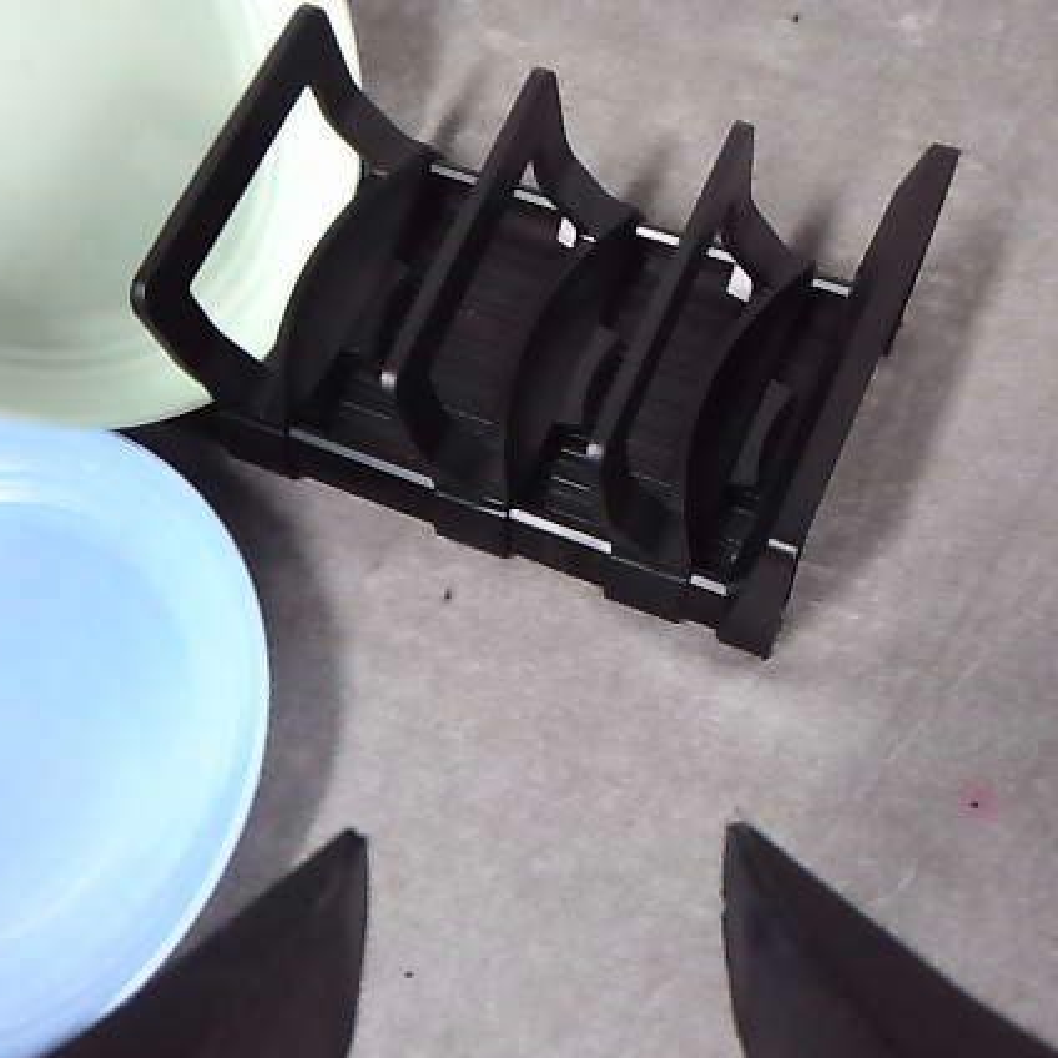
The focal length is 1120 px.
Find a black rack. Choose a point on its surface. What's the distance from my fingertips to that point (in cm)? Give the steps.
Where the fingertips would meet: at (547, 865), depth: about 12.3 cm
Black rack: at (615, 400), depth: about 26.6 cm
Ahead = object depth - fingertip depth = 26.6 - 12.3 = 14.3 cm
Right of the fingertips: about 1.7 cm
Down from the fingertips: about -7.6 cm
Total distance = sqrt(ahead^2 + right^2 + down^2) = sqrt(14.3^2 + 1.7^2 + (-7.6)^2) = 16.3 cm
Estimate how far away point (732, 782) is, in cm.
31.1
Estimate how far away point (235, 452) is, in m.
0.356
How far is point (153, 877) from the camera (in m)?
0.311
